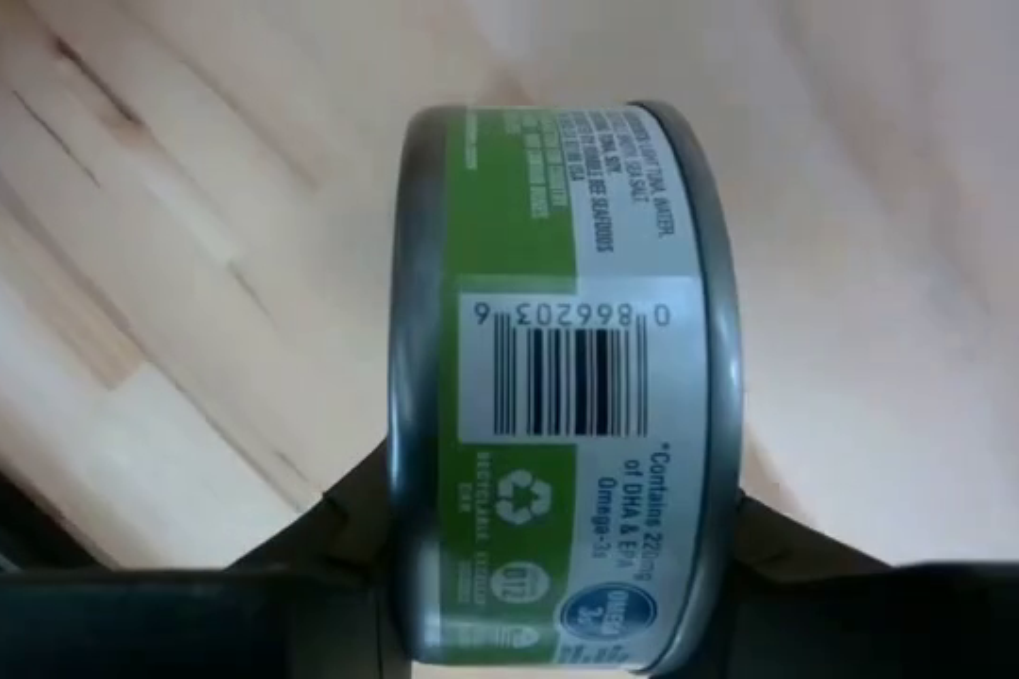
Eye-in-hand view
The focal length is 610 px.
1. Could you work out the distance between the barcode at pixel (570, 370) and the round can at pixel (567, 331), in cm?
0.4cm
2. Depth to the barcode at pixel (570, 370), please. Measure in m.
0.060m
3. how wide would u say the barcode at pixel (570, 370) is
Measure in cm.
1.0cm
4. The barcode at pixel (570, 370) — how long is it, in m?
0.015m
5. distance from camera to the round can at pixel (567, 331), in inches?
2.4in
